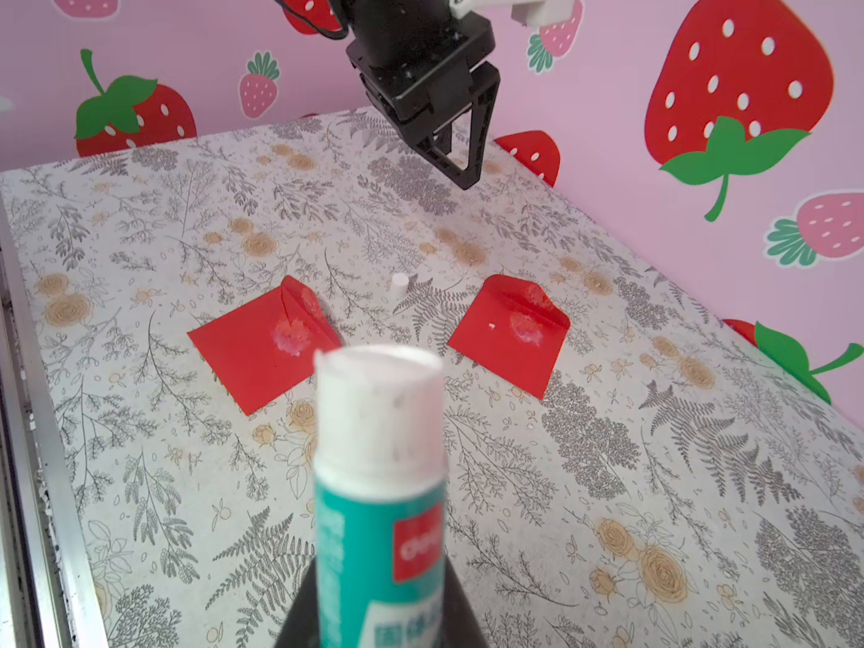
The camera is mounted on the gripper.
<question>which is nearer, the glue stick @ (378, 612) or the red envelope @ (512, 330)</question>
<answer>the glue stick</answer>
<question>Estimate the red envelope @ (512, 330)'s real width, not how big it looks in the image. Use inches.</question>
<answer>4.1 in</answer>
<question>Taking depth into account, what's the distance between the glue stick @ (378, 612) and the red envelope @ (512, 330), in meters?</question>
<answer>0.426 m</answer>
